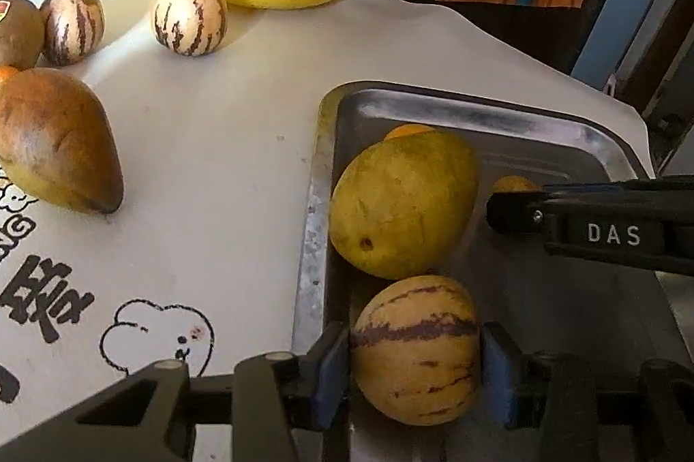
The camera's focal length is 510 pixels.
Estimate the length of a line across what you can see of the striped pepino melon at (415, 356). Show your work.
Physical size ≈ 4.3 cm
Edges: (413, 276), (417, 426)
Size in the image = √((417 − 413)² + (426 − 276)²) = 150 px
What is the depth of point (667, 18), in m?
1.995
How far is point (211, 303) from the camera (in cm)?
17.6
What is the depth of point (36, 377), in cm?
12.6
